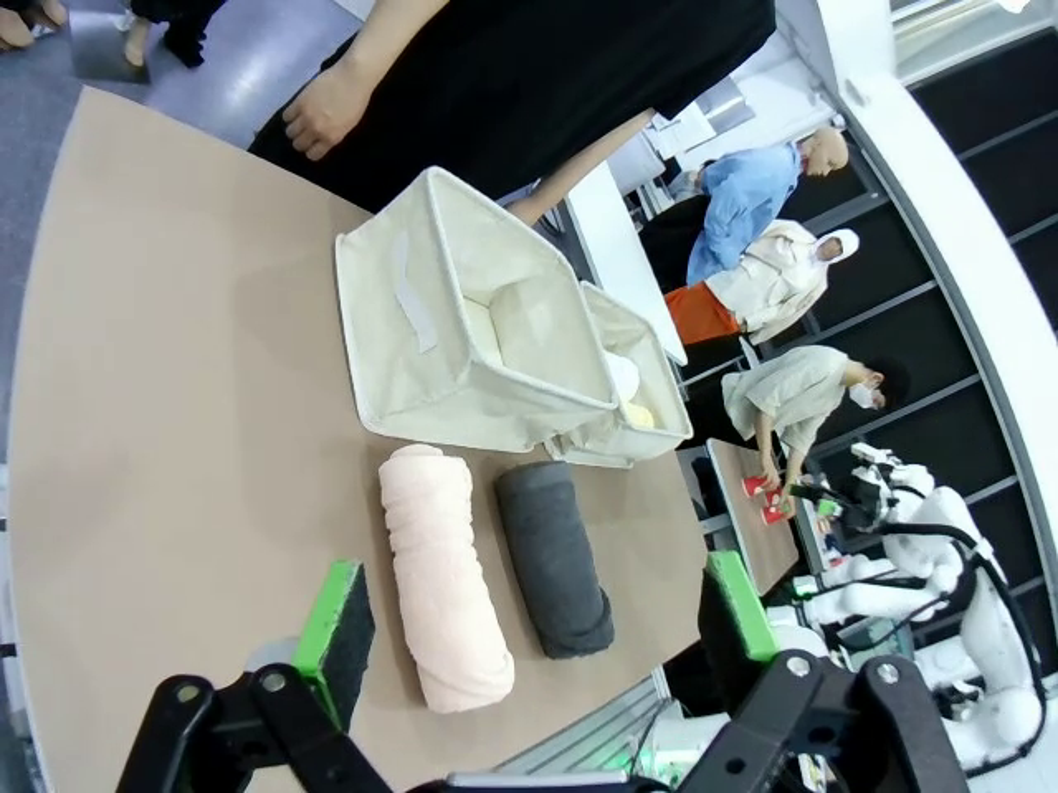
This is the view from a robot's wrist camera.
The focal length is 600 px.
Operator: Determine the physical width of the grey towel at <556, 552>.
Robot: 82 millimeters.
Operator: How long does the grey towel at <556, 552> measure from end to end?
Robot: 201 millimeters.
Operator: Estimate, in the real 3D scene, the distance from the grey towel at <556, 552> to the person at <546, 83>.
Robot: 519 millimeters.
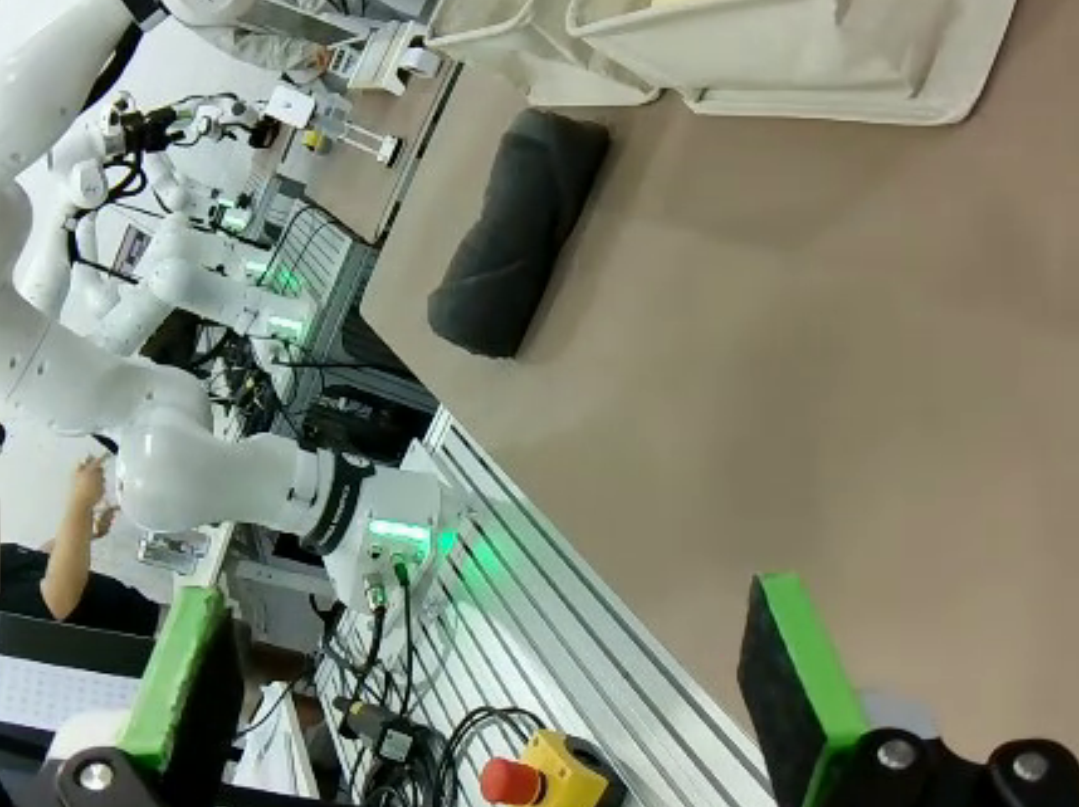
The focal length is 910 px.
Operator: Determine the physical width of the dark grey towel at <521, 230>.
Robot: 70 millimeters.
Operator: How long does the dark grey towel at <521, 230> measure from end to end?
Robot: 209 millimeters.
